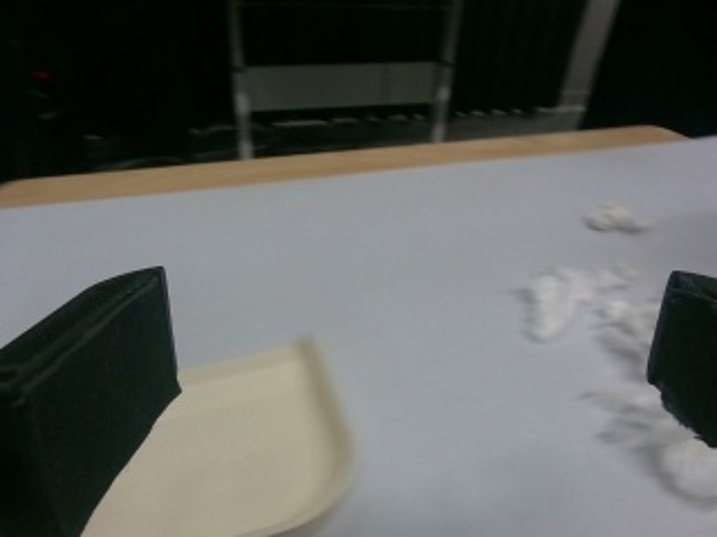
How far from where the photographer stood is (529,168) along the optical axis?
47.8 cm

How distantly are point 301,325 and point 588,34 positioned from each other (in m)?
2.56

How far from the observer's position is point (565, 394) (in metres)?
0.24

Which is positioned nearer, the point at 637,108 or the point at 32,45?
the point at 637,108

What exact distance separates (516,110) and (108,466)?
2599 millimetres

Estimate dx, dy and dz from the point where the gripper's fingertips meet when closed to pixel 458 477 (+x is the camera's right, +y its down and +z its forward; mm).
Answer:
(31, 82, 93)

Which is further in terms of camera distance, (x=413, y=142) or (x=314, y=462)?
(x=413, y=142)

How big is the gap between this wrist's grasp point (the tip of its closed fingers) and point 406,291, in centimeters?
19.6

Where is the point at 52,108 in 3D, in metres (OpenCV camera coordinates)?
(-1.038, -0.544, 1.656)

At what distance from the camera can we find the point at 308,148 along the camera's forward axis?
2.10m

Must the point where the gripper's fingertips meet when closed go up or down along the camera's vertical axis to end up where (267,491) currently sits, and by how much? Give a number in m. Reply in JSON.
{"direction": "down", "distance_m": 0.083}

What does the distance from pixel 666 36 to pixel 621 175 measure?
99.3cm

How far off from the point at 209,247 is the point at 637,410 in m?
0.28

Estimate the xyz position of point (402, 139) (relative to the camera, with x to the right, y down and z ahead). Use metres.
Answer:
(0.199, -0.584, 2.205)

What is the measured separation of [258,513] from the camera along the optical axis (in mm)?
190

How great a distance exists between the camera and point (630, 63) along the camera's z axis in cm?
132.6

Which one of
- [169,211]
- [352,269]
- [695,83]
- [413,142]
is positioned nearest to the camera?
[352,269]

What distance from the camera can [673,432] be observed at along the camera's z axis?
0.750ft

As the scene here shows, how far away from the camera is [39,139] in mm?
1264

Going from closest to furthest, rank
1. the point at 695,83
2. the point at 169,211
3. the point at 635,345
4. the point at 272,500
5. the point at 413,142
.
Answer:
the point at 272,500 → the point at 635,345 → the point at 169,211 → the point at 695,83 → the point at 413,142

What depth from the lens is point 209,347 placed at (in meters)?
0.26

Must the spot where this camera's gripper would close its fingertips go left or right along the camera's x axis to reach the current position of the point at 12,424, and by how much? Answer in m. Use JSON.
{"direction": "left", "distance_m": 0.050}

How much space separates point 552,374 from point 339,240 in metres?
0.17

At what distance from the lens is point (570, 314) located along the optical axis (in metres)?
0.30

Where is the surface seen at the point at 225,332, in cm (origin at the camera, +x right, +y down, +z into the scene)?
(-7.4, 3.6, 27.3)

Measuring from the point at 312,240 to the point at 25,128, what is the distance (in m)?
1.20

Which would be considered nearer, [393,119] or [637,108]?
[637,108]
